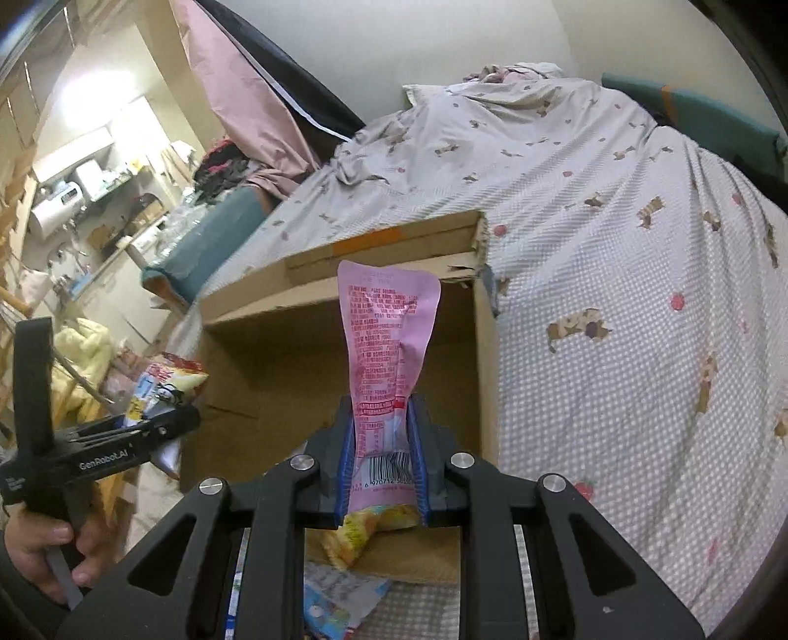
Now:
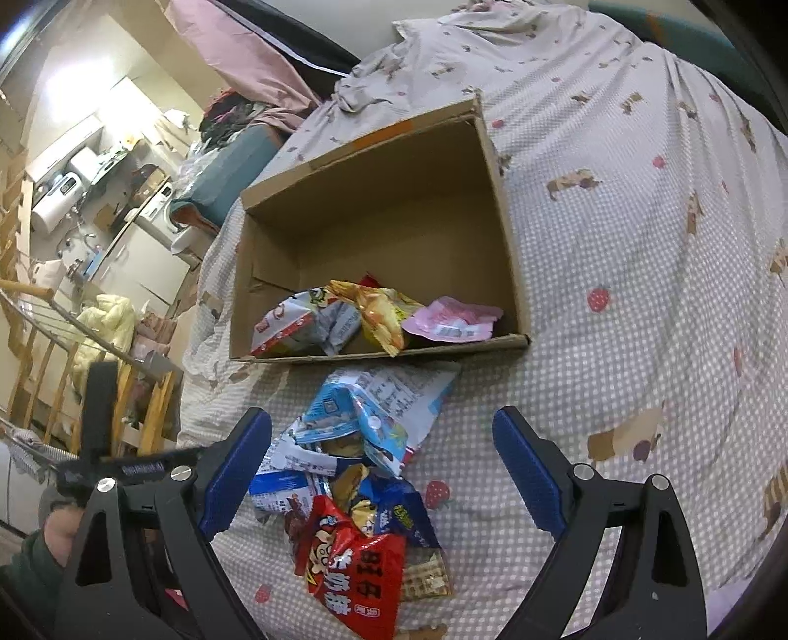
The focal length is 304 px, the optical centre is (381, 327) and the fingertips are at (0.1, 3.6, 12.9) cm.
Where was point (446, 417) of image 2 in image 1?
[393, 597]
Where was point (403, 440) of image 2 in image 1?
[344, 622]
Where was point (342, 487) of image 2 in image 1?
out of view
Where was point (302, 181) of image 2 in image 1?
[268, 302]
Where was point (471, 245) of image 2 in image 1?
[446, 415]
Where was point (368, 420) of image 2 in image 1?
[309, 609]
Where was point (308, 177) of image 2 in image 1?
[275, 298]
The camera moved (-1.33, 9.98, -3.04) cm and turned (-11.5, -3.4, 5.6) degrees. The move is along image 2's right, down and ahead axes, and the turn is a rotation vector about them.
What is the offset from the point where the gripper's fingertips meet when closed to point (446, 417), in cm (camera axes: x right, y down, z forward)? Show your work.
Match in image 1: (393, 597)
Lens distortion: too large to triangulate
Depth ≈ 23.6 cm
Right of the camera ≈ 5.3 cm
Down from the camera ≈ 7.3 cm
From the fingertips = (right, down, depth) - fingertips = (5.3, 7.3, 23.6) - (0.1, 3.6, 12.9) = (5.2, 3.7, 10.7) cm
Between the fingers? no
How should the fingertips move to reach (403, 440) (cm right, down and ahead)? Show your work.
Match in image 1: (344, 622)
Lens distortion: too large to triangulate
Depth ≈ 20.8 cm
Right of the camera ≈ 1.5 cm
Down from the camera ≈ 8.1 cm
From the fingertips = (right, down, depth) - fingertips = (1.5, 8.1, 20.8) - (0.1, 3.6, 12.9) = (1.4, 4.5, 7.9) cm
Between the fingers? no
